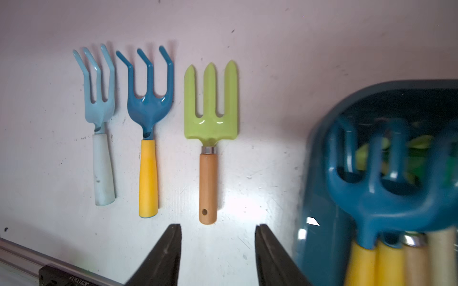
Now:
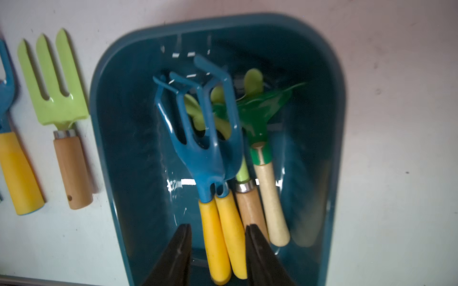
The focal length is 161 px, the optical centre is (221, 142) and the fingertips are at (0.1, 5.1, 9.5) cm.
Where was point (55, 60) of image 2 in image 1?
[217, 85]
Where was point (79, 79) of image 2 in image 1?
[237, 104]
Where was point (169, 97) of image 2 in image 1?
[342, 136]
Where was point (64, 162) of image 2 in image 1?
[207, 177]
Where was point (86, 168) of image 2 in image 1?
[216, 185]
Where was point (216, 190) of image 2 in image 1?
[384, 237]
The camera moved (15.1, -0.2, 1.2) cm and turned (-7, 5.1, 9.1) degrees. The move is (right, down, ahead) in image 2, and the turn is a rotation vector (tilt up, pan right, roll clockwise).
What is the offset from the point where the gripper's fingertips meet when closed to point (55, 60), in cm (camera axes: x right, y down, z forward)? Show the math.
Match in image 1: (217, 85)
Lens distortion: small
Corrected for the turn = (217, 85) rotated by (7, -5.1, -9.1) degrees = (191, 64)
Shift in x = 191 - 55 = 136 px
Pixels from centre = 191 - 221 = -30 px
Depth = (focal length * move right - pixels from centre * move ahead) / shift = (161 * 15.1 - (-30) * 1.2) / 136 = (2431.1 - (-36)) / 136 = 2467.1 / 136 = 18.1 cm
Right of the camera ~ -18.8 cm
Down from the camera ~ -8.8 cm
Offset = (right, down, depth) - fingertips = (-18.8, -8.8, 18.1) - (0.1, 5.1, 9.5) = (-18.9, -13.9, 8.6) cm
If I closed now, would that point be between the fingertips? no
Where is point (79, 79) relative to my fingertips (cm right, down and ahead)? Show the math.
Match in image 1: (237, 104)
Lens distortion: small
Corrected for the turn = (237, 104) rotated by (7, -5.1, -9.1) degrees = (215, 82)
Shift in x = 215 - 79 = 136 px
Pixels from centre = 215 - 221 = -6 px
Depth = (focal length * move right - pixels from centre * move ahead) / shift = (161 * 15.1 - (-6) * 1.2) / 136 = (2431.1 - (-7.2)) / 136 = 2438.3 / 136 = 17.9 cm
Right of the camera ~ -15.9 cm
Down from the camera ~ -6.6 cm
Offset = (right, down, depth) - fingertips = (-15.9, -6.6, 17.9) - (0.1, 5.1, 9.5) = (-16.0, -11.7, 8.4) cm
If I closed now, would that point be between the fingertips? no
